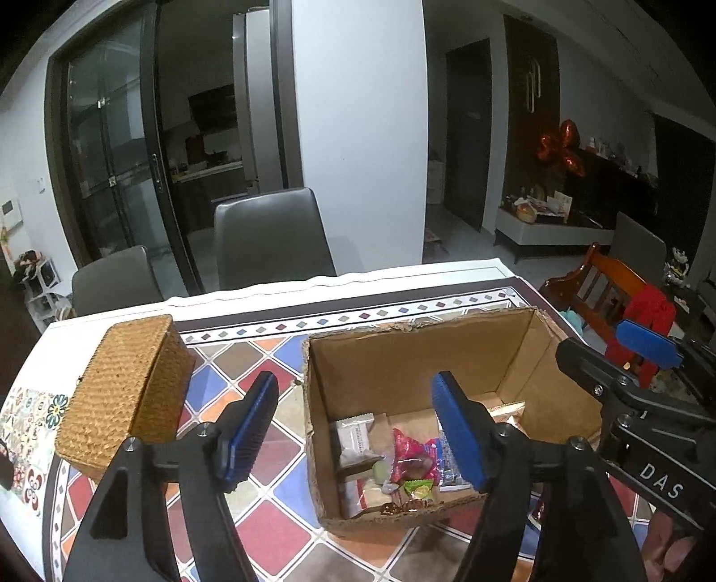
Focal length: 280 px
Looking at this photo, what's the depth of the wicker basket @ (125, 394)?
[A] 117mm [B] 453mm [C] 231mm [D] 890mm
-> C
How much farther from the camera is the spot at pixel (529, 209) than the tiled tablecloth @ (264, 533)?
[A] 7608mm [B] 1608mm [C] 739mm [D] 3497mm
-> B
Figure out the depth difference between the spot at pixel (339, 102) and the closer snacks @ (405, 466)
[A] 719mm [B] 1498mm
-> A
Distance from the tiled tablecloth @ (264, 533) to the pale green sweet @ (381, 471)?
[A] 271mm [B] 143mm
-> B
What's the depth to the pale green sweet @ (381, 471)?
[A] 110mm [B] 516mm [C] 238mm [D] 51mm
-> C
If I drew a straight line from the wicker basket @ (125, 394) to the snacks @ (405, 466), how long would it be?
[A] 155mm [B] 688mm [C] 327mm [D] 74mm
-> C
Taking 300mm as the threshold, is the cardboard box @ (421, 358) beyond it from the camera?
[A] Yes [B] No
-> B
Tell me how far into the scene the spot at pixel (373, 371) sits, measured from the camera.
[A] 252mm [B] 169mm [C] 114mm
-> A
